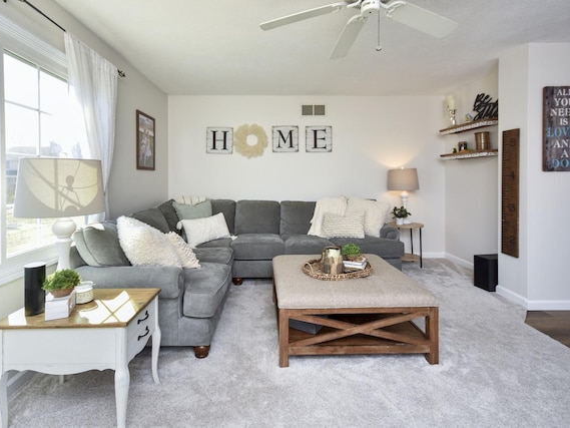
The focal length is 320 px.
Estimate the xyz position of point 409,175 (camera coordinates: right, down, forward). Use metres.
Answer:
(1.73, -0.53, 4.55)

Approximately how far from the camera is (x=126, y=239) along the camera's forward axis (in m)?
2.15

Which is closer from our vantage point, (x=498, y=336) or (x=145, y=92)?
(x=498, y=336)

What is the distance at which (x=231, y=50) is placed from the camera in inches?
122

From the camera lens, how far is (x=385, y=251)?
385cm

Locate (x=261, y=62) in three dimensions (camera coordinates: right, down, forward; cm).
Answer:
(-25, -161, 342)

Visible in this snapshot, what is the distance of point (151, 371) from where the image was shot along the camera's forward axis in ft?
6.33

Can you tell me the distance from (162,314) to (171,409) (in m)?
0.61

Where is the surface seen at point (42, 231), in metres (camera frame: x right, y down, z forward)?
(-1.69, 0.12, 2.18)

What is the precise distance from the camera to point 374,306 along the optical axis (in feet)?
6.65

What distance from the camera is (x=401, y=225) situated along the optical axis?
4468 mm

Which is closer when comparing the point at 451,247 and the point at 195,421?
the point at 195,421

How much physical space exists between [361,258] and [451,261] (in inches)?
111

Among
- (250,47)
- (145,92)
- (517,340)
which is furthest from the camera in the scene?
(145,92)

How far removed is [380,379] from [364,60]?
2999 mm

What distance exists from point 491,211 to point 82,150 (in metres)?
4.41

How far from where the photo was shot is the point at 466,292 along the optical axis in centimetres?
346

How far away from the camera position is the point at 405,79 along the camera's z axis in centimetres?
408

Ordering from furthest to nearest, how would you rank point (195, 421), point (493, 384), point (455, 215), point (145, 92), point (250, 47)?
1. point (455, 215)
2. point (145, 92)
3. point (250, 47)
4. point (493, 384)
5. point (195, 421)

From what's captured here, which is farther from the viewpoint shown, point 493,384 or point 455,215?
point 455,215

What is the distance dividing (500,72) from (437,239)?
8.02 feet

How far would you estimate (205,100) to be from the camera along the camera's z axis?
4.74 metres

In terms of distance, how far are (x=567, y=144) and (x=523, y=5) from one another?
140 cm
